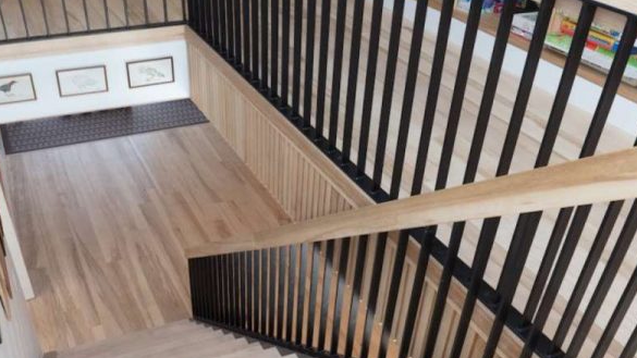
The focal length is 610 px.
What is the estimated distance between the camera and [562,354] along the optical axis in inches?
63.9

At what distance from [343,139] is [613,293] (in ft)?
3.70

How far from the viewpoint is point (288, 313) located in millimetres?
2827

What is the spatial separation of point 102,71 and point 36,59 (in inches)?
16.2

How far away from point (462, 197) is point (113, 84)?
10.5 ft

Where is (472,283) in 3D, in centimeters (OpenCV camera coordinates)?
(42, 29, 172)

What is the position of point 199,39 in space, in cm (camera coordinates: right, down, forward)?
(-77, -90, 391)

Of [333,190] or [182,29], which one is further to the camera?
[182,29]

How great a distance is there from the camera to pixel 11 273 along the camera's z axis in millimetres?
3759

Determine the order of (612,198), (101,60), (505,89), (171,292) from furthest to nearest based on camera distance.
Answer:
(171,292)
(101,60)
(505,89)
(612,198)

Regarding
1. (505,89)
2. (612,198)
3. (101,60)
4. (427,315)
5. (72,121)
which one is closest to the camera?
(612,198)

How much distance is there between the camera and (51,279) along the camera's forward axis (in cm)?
549

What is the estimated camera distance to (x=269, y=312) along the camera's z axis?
304 centimetres

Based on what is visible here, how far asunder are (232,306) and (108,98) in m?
1.62

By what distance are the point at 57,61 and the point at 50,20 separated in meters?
0.44

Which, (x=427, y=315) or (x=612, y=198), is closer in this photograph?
(x=612, y=198)

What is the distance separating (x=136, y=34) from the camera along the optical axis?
393 cm

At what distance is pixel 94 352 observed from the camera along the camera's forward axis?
4072mm

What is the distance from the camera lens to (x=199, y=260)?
411 cm

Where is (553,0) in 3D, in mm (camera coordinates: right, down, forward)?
(502, -383, 1356)

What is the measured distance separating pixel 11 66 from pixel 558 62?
3.21 metres

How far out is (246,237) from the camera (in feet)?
9.15

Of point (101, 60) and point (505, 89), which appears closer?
point (505, 89)
